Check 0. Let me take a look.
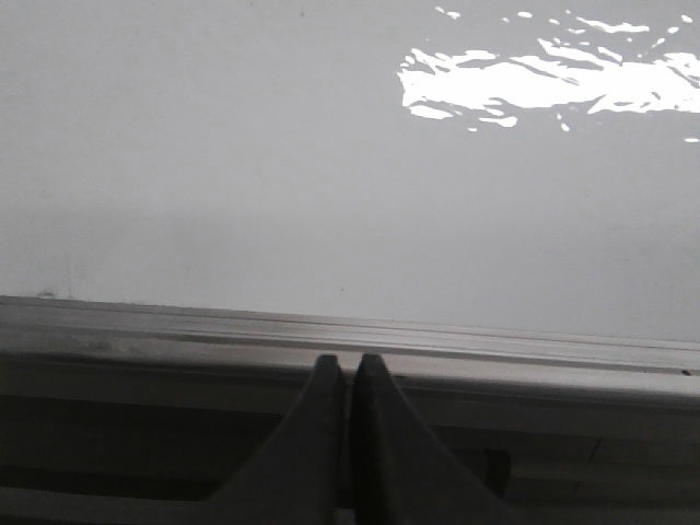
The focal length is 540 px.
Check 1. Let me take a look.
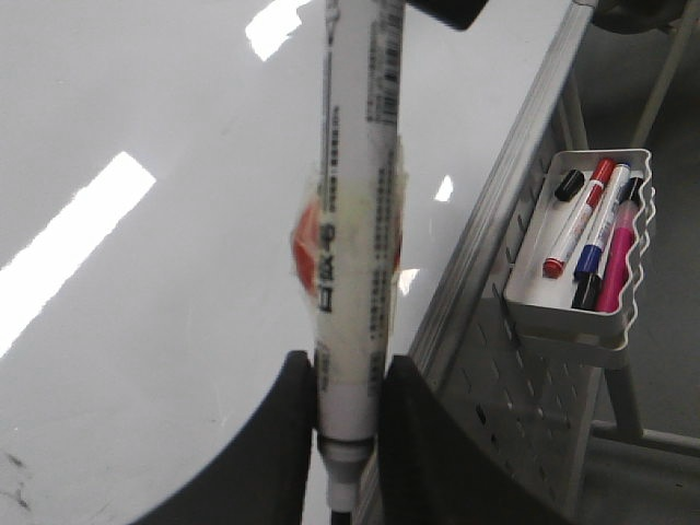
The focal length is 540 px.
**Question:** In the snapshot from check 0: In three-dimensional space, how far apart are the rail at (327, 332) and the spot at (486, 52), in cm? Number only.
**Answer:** 11.8

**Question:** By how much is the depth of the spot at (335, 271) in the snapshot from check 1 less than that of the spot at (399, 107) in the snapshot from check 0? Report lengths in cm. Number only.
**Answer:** 9.5

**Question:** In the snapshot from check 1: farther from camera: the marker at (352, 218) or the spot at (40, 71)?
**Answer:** spot at (40, 71)

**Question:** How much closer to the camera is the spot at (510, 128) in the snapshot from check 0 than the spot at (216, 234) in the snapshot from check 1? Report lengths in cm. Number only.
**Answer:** 4.3

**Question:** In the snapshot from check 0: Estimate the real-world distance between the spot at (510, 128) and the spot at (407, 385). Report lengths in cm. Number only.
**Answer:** 9.8

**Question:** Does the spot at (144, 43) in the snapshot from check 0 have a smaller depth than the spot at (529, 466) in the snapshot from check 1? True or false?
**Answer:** True

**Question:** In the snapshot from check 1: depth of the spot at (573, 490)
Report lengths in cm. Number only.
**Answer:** 61.6

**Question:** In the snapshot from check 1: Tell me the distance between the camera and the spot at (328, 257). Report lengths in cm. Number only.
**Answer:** 10.4

